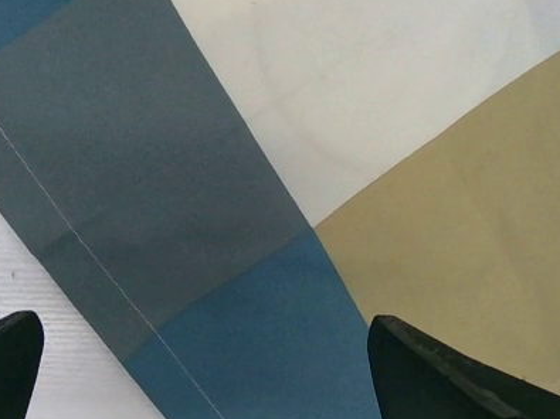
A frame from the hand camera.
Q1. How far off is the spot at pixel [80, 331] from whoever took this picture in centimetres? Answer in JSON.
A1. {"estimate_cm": 24.4}

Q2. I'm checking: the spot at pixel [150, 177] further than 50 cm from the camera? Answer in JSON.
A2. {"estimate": false}

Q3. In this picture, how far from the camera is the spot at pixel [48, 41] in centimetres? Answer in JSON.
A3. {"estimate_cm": 22.7}

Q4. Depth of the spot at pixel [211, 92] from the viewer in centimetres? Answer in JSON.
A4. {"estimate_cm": 24.6}

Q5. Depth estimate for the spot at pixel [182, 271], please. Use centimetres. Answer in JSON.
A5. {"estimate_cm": 25.2}

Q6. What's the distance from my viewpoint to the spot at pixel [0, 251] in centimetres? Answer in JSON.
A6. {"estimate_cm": 23.1}

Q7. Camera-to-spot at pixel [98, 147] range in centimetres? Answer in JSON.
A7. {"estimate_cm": 23.6}

